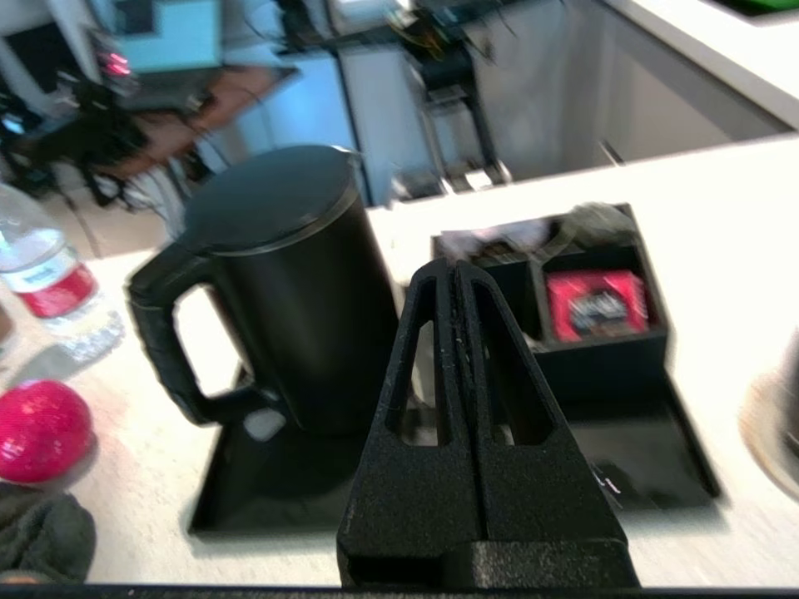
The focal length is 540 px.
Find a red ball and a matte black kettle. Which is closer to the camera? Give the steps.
Red ball: pixel (32, 427), depth ≈ 40.9 cm
Matte black kettle: pixel (276, 244), depth ≈ 31.4 cm
Depths: 31.4 < 40.9
Closer: matte black kettle
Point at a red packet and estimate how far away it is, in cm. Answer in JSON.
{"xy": [594, 296], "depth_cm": 40.9}
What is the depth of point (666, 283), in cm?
52.2
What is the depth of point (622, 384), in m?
0.41
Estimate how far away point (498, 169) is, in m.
1.40
